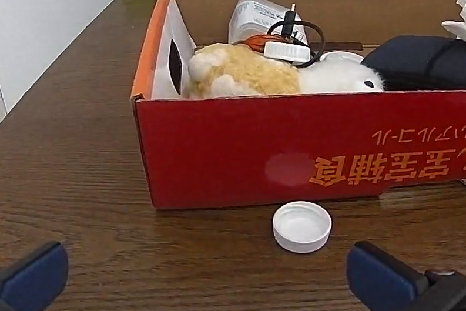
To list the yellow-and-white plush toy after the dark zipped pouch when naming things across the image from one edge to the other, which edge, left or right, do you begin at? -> right
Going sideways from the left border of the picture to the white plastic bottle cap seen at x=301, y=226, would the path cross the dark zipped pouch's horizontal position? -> no
